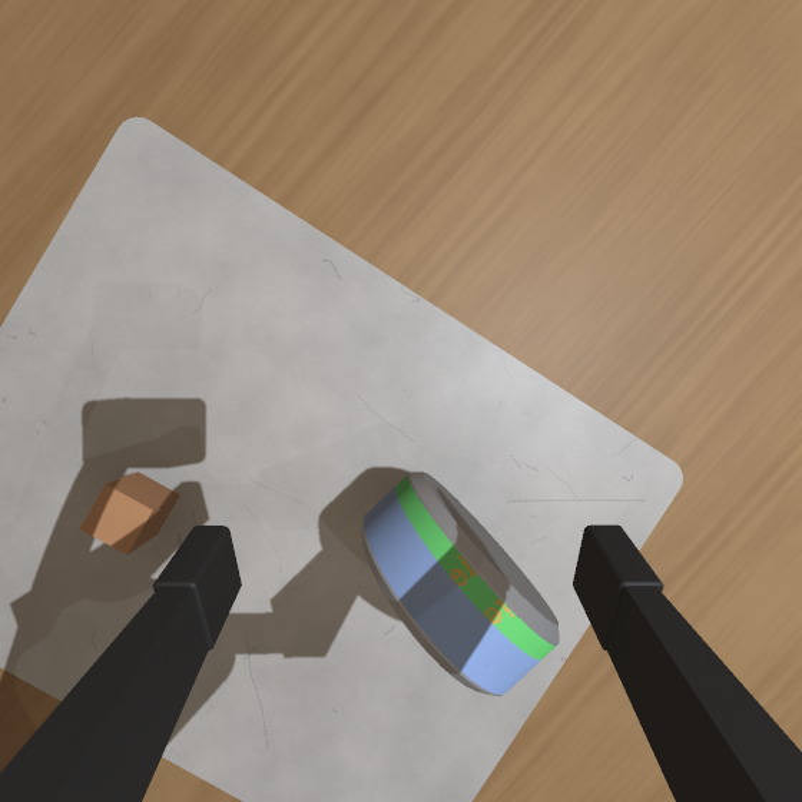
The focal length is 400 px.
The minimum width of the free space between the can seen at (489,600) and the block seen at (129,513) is 97 mm.
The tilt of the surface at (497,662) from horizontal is 18°.
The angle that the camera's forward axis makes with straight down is 4°.
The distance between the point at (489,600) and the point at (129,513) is 161 mm.
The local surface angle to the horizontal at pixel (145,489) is 90°.
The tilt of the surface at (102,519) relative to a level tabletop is 0°.
